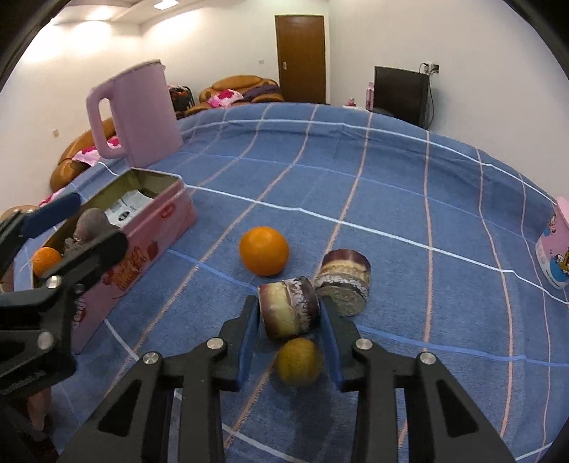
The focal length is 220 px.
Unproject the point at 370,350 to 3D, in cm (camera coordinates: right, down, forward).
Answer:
(3.2, 4.0, 7.2)

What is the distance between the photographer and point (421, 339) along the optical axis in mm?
113

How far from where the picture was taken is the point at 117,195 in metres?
0.235

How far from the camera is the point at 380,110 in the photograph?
1.541 m

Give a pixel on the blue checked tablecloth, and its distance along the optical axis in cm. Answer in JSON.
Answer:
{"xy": [391, 185], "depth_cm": 23.7}

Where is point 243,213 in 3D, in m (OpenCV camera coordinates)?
(-0.042, -0.031, 0.212)

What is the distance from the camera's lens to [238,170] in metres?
0.279

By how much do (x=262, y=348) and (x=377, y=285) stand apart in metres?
0.091

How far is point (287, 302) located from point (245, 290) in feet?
0.168

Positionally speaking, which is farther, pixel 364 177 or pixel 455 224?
pixel 364 177

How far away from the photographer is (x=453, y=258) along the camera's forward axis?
15.6 centimetres

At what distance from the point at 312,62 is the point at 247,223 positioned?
4429mm

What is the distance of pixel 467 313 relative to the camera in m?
0.117

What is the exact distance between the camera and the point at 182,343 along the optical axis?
122 mm

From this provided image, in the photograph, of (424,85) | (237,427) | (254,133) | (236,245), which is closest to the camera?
(237,427)

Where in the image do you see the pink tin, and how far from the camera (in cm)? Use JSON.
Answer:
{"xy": [156, 228], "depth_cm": 16.8}

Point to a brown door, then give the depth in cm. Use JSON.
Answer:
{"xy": [301, 59], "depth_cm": 295.5}

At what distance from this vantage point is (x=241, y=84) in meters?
2.912

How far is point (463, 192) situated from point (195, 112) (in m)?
3.606

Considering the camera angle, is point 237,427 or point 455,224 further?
point 455,224
